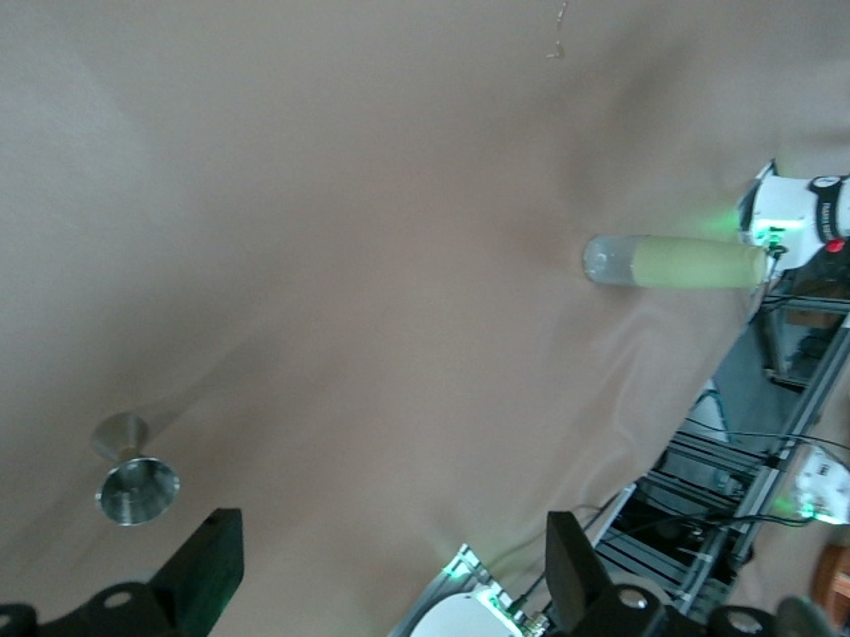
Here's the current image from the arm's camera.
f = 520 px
In reality, the tall olive-green bottle is 7 cm wide.
The scene depth at the silvery jigger is 36 cm.
The estimate for the length of the tall olive-green bottle is 24 cm.
